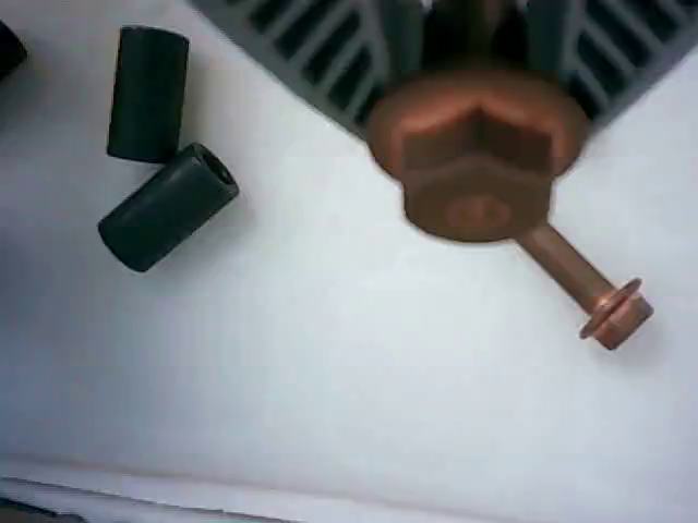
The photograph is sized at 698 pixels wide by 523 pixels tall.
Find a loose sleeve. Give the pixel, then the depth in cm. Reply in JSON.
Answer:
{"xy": [147, 92], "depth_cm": 21.9}

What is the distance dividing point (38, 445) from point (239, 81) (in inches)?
8.49

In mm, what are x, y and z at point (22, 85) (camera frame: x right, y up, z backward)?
(-154, 83, -243)

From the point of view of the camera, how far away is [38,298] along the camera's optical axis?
0.831 feet

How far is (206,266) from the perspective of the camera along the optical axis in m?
0.262

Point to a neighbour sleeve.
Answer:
[169,208]

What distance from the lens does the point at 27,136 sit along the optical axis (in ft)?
0.805

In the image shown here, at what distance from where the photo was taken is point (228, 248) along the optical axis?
26.2cm

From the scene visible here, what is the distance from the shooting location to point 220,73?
0.832 feet

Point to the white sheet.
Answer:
[349,437]

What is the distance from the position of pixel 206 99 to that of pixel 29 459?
20.8 cm

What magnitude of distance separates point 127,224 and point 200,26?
4.29 inches

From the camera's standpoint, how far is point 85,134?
249 millimetres

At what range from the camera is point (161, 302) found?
0.261 meters

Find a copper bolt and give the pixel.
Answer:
(474, 153)

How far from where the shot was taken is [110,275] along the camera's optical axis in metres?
0.256

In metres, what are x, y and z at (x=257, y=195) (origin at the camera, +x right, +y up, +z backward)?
(-0.042, 0.031, -0.261)
